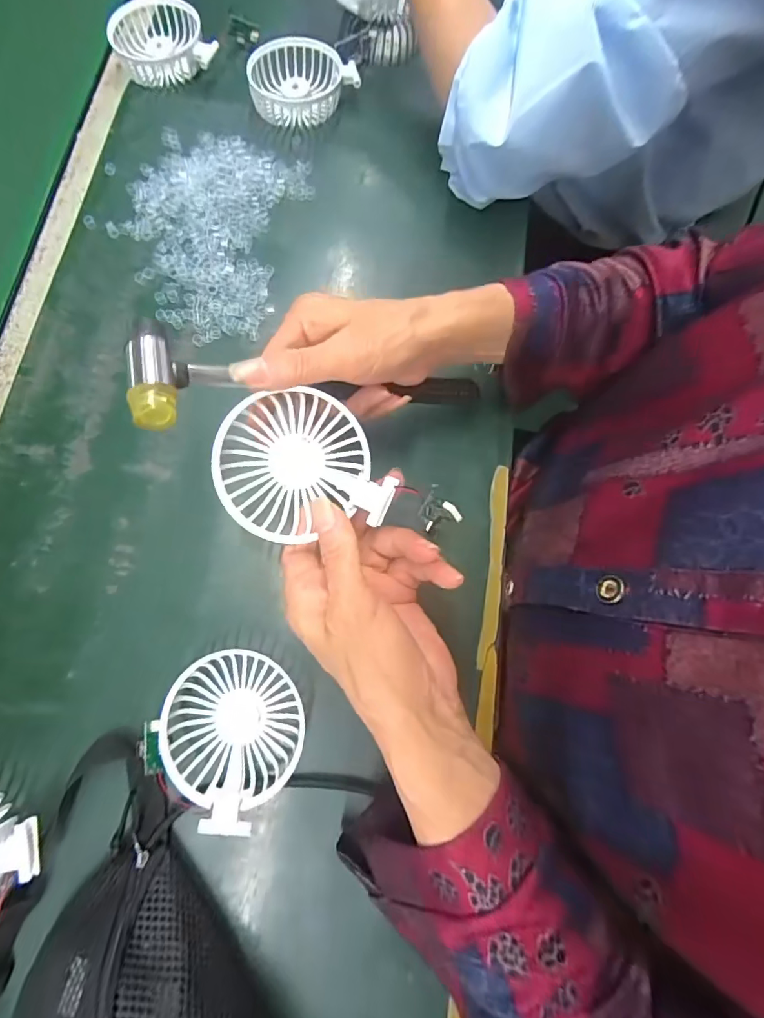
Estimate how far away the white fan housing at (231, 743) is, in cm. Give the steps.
Endpoints: (231, 649), (231, 836)
Physical size ≈ 12.3 cm
Apparent size = 836 − 649 = 187 px
Focal length ≈ 470 px
Distance = focal length × physical size ÷ apparent size = 470 × 12.3 ÷ 187 = 30.9 cm
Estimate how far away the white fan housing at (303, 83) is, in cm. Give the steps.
Endpoints: (247, 81), (361, 81)
Physical size ≈ 11.0 cm
Apparent size = 361 − 247 = 114 px
Distance = focal length × physical size ÷ apparent size = 470 × 11.0 ÷ 114 = 45.4 cm
